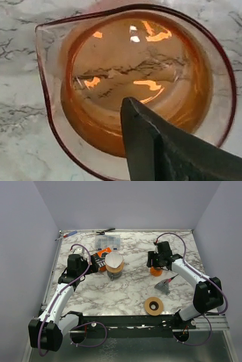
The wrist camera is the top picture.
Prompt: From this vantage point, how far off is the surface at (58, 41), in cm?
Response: 25.3 cm

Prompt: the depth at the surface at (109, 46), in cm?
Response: 25.8 cm

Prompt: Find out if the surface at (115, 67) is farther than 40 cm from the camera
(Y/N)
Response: N

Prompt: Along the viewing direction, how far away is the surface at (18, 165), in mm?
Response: 277 mm

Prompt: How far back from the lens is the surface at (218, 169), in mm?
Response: 78 mm

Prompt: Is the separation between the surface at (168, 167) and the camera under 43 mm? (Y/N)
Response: N

